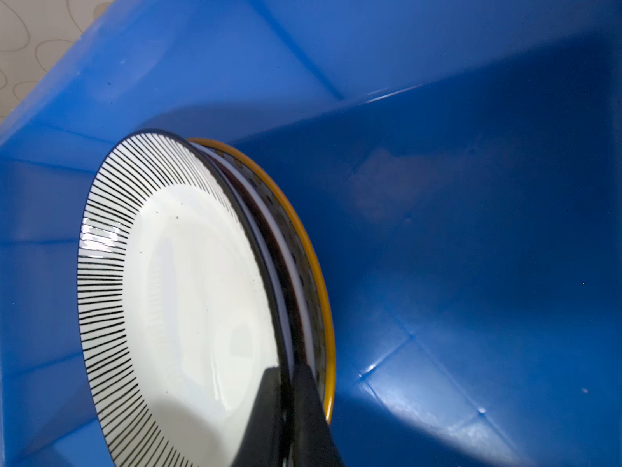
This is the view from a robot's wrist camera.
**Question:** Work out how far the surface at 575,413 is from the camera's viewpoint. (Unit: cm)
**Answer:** Relative to the camera, the surface at 575,413 sits at a depth of 10.3 centimetres.

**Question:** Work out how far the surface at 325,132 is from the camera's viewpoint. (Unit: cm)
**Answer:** Relative to the camera, the surface at 325,132 sits at a depth of 14.3 centimetres.

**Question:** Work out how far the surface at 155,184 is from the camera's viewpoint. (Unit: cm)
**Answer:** Relative to the camera, the surface at 155,184 sits at a depth of 14.9 centimetres.

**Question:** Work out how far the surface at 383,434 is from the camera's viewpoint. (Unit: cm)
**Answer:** Relative to the camera, the surface at 383,434 sits at a depth of 13.6 centimetres.

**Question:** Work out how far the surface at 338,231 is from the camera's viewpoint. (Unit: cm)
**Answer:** Relative to the camera, the surface at 338,231 sits at a depth of 14.3 centimetres.

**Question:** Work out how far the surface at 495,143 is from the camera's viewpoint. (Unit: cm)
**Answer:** Relative to the camera, the surface at 495,143 sits at a depth of 11.0 centimetres.

